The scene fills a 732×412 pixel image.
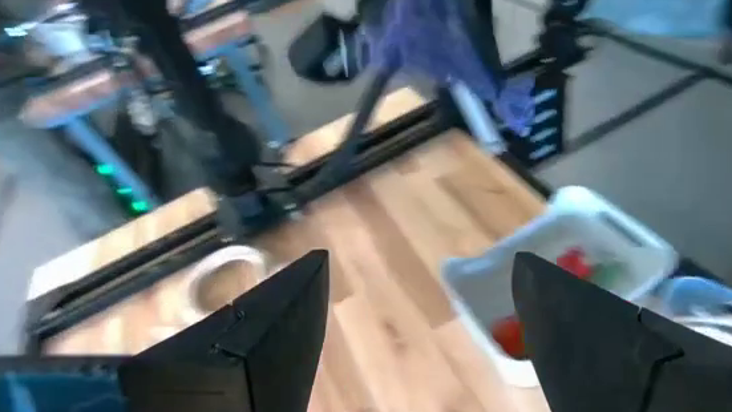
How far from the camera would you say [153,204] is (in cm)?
184.5

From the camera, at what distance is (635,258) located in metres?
0.435

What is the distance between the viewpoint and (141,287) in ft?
2.260

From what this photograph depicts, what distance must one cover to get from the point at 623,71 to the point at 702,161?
74.0 centimetres

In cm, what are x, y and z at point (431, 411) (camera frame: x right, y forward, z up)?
(6.7, 43.8, -21.0)

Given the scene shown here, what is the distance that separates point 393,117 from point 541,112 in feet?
0.917

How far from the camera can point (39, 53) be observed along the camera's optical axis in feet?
5.094

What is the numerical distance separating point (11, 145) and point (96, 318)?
4.337ft

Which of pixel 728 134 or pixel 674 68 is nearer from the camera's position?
pixel 728 134

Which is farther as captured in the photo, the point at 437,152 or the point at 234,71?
the point at 234,71

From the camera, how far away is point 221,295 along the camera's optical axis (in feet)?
2.077

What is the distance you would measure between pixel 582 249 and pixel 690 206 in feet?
4.275

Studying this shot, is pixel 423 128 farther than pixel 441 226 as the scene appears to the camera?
Yes

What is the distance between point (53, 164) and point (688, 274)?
197.7cm

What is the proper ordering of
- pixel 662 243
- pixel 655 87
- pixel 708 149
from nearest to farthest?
pixel 662 243, pixel 708 149, pixel 655 87

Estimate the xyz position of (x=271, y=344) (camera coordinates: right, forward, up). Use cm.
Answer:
(-1.4, 6.5, -2.1)

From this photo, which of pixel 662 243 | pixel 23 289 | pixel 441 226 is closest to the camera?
pixel 662 243

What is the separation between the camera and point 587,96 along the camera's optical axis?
79.96 inches

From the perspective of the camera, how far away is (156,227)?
0.780 meters

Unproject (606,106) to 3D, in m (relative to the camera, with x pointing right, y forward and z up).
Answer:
(1.124, 1.937, 0.463)

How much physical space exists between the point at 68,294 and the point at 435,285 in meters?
0.585

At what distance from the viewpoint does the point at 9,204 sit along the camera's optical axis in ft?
9.508

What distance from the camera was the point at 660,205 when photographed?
1481 mm
